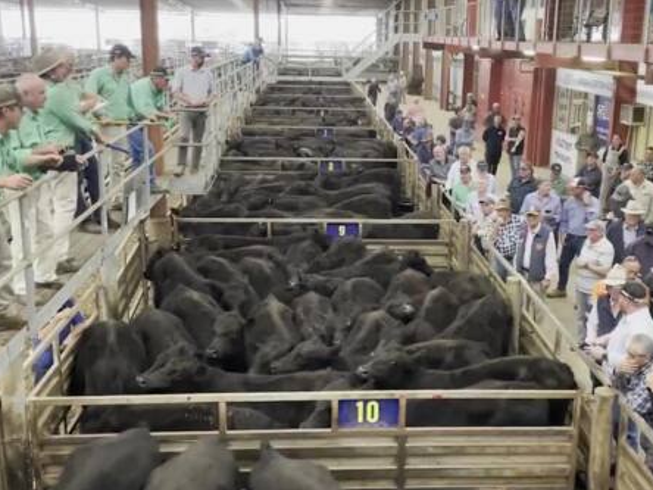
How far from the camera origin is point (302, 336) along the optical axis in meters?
7.78

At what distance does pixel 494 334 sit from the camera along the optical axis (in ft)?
24.8

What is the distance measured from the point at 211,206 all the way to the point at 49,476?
22.5 ft

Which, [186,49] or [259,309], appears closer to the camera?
[259,309]

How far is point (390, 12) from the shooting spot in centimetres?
4449

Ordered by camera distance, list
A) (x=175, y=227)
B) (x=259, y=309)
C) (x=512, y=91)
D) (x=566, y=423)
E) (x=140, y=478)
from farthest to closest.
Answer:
1. (x=512, y=91)
2. (x=175, y=227)
3. (x=259, y=309)
4. (x=566, y=423)
5. (x=140, y=478)

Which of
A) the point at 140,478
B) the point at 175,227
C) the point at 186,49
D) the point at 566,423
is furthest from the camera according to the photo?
the point at 186,49

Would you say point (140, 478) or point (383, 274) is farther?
point (383, 274)

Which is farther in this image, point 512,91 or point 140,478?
point 512,91

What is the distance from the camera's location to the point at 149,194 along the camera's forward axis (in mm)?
9362

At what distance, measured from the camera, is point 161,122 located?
998 cm

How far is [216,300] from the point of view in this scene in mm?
8698

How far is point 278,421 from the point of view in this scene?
6112 mm

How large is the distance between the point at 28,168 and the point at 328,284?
398cm

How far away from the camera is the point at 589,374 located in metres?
6.23

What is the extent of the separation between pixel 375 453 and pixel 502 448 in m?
0.79

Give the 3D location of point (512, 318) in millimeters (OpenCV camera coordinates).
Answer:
(1675, 662, 7631)

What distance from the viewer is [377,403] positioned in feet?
17.7

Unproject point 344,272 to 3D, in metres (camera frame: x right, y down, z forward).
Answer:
(0.21, 0.31, 9.48)

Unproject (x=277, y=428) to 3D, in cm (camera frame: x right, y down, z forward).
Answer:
(-34, 126, 587)

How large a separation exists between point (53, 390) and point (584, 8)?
15544mm

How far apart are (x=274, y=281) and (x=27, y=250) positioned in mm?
4125

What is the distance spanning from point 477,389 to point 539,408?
47cm
